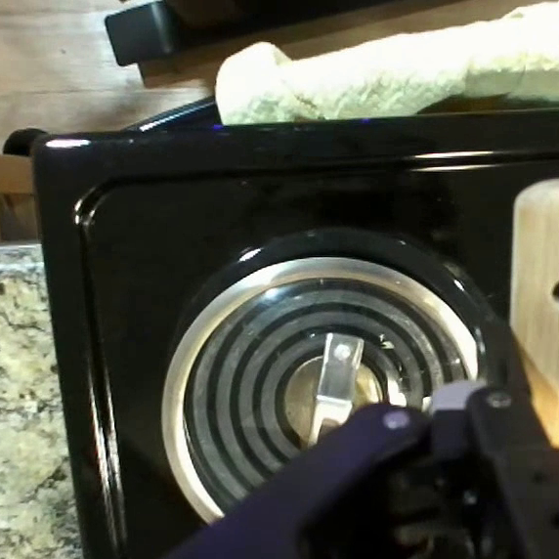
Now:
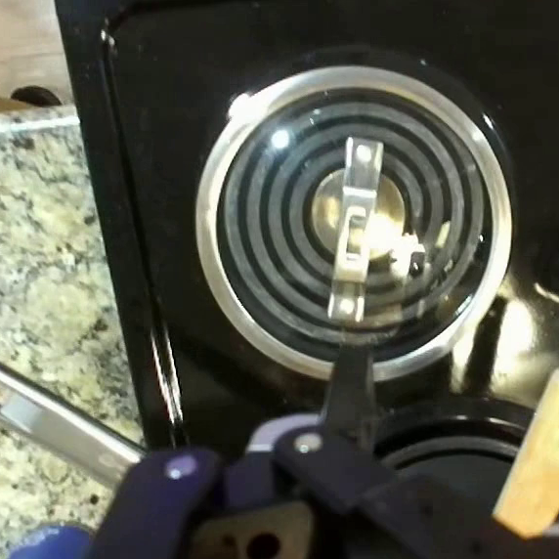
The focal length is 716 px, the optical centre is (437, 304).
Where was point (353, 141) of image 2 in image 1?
[332, 337]
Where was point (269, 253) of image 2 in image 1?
[237, 438]
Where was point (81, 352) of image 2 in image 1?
[36, 500]
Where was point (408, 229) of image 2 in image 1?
hidden
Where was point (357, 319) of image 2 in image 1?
hidden
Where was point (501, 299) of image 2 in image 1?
hidden
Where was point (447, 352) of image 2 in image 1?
hidden
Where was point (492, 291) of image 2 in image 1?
hidden
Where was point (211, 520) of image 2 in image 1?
on the gripper
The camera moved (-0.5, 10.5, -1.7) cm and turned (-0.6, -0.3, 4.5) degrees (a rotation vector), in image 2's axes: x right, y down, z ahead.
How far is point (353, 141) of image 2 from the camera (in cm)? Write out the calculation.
Match in image 1: (332, 337)
Lens distortion: small
Without the rotation = (332, 337) rotated by (0.6, 0.3, -4.5) degrees = (338, 337)
Shift in y = 337 − 141 = 196 px
Pixels from centre = 337 − 304 = 33 px
Depth = (focal length × move down − pixels from centre × move ahead) / shift = (716 × 10.5 − 33 × (-1.7)) / 196 = (7518 − (-56.1)) / 196 = 7574.1 / 196 = 38.6 cm
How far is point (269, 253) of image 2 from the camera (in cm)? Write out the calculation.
Match in image 1: (237, 438)
Lens distortion: small
Without the rotation = (237, 438) rotated by (0.6, 0.3, -4.5) degrees = (252, 445)
Shift in y = 445 − 253 = 192 px
Pixels from centre = 445 − 304 = 141 px
Depth = (focal length × move down − pixels from centre × move ahead) / shift = (716 × 10.5 − 141 × (-1.7)) / 192 = (7518 − (-239.7)) / 192 = 7757.7 / 192 = 40.4 cm
